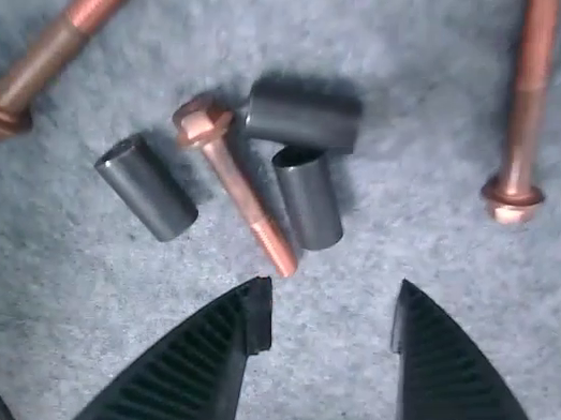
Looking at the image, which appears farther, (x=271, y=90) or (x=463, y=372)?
(x=271, y=90)

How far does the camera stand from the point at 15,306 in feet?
0.695

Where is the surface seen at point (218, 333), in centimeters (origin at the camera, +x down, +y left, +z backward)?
(2.8, 1.4, -10.9)

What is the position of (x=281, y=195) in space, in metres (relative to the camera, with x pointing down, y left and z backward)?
(-0.005, 0.000, -0.166)

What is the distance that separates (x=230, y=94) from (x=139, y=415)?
103mm

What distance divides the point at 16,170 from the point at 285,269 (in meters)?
0.101

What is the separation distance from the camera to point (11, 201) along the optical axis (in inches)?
7.23

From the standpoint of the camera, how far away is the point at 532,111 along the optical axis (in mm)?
145

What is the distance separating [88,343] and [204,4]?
0.156 metres

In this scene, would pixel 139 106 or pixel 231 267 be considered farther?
pixel 231 267

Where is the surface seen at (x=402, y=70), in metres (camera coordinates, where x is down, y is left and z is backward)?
(-0.044, -0.038, -0.150)

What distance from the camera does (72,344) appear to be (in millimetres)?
223

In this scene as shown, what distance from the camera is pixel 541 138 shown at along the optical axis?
0.522 feet

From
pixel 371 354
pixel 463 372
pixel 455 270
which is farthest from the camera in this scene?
pixel 371 354

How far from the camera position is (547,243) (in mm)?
181

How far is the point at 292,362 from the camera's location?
0.224 m

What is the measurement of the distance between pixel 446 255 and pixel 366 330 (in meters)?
0.051

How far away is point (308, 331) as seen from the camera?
21.3 centimetres

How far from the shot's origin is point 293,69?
0.152m

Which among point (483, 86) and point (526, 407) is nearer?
point (483, 86)

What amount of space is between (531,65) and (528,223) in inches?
2.51

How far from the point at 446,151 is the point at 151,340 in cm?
15.0

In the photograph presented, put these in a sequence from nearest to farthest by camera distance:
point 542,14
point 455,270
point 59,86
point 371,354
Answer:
1. point 542,14
2. point 59,86
3. point 455,270
4. point 371,354
